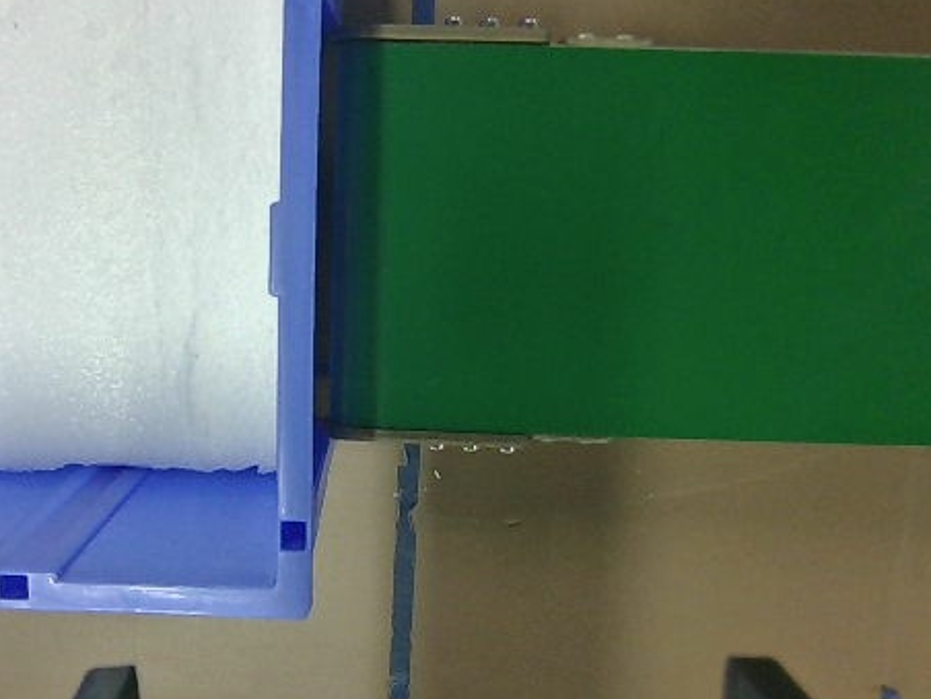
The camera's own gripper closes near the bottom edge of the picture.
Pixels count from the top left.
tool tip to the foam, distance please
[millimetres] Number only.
327
